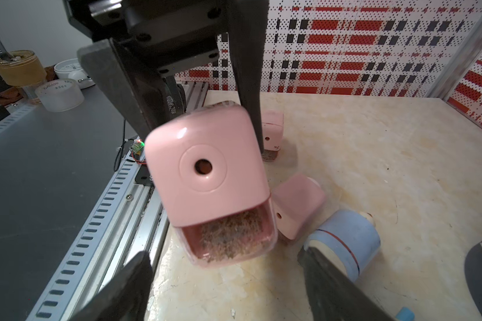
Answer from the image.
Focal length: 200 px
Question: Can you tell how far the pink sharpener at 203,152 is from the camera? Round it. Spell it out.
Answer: Four inches.

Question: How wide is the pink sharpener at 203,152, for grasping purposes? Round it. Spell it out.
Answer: Two inches.

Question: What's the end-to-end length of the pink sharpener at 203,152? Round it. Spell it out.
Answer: Three inches.

